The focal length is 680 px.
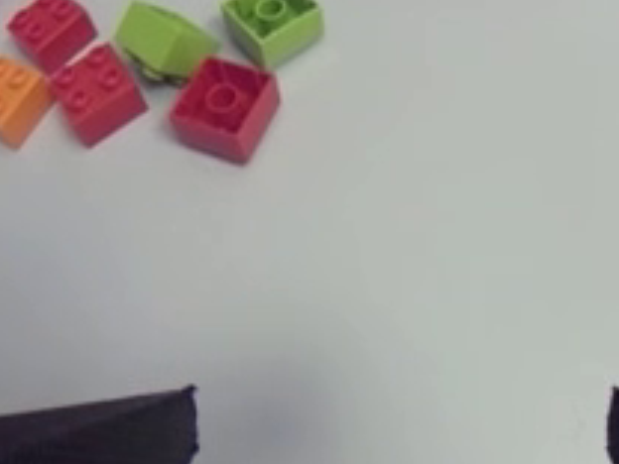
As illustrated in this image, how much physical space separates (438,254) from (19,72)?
197 mm

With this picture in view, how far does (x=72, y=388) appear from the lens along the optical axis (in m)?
0.238

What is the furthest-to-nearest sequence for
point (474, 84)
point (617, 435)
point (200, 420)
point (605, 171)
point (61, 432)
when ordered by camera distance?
1. point (474, 84)
2. point (605, 171)
3. point (200, 420)
4. point (617, 435)
5. point (61, 432)

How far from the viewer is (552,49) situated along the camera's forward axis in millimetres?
277

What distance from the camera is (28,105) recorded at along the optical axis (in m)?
0.279

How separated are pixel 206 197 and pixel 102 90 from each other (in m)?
0.064

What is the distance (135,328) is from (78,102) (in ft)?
0.316

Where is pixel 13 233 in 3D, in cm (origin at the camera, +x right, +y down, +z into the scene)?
(-12.6, 0.1, 26.8)

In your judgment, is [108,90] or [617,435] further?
[108,90]

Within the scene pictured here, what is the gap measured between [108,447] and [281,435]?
6.06 inches

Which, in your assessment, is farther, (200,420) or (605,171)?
(605,171)

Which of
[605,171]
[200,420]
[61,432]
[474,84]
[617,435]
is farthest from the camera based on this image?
[474,84]

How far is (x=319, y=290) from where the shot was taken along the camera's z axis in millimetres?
243

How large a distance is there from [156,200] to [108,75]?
5.7 cm

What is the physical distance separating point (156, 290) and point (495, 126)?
0.485 feet

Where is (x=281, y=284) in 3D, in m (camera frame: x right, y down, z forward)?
(-0.010, 0.019, 0.246)

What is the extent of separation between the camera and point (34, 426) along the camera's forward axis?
6.9 centimetres

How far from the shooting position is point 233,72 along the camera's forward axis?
10.39 inches

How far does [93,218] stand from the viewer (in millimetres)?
266

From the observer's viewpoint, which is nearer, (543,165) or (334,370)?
(334,370)

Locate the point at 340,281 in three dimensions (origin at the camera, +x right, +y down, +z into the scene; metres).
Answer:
(0.011, 0.018, 0.244)

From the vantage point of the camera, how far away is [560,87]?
269mm

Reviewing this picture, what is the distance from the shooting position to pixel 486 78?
273mm
